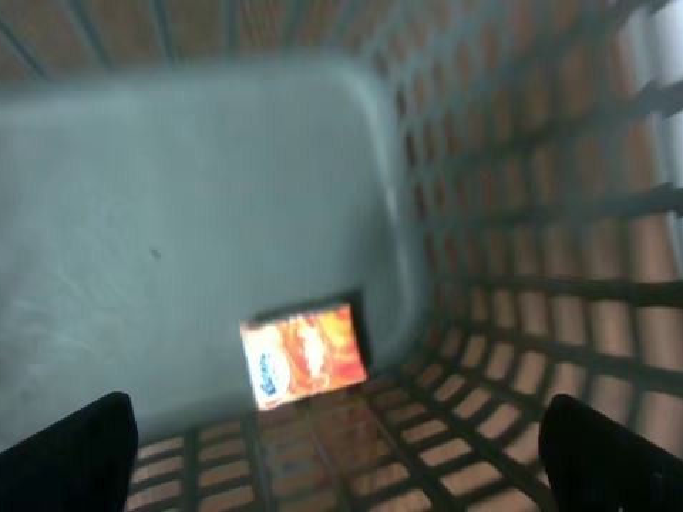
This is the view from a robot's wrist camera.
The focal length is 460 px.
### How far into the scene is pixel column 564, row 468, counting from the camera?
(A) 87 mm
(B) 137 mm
A

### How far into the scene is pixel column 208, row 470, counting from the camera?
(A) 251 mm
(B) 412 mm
A

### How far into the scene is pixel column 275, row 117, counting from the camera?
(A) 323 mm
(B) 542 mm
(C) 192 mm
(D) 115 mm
A

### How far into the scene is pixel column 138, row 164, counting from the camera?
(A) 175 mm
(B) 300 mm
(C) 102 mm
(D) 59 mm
B

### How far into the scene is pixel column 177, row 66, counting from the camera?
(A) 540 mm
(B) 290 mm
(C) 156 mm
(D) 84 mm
B

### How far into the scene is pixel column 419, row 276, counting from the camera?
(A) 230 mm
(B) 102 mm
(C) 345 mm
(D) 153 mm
C

